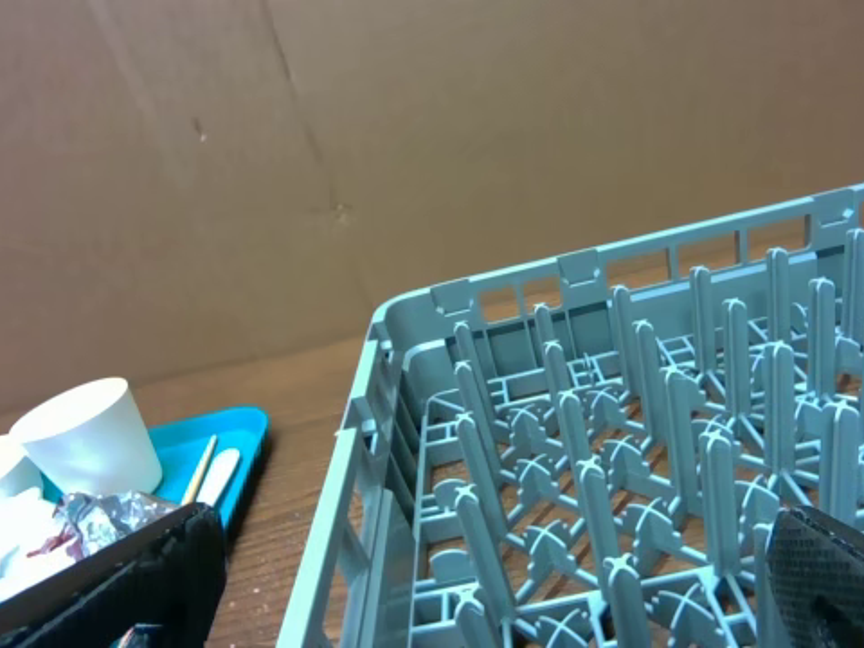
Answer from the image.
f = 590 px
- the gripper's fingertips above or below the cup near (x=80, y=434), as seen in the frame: below
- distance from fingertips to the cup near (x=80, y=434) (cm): 40.7
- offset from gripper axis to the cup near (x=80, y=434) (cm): left 28.1 and down 15.9
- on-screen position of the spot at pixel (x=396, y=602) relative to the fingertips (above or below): below
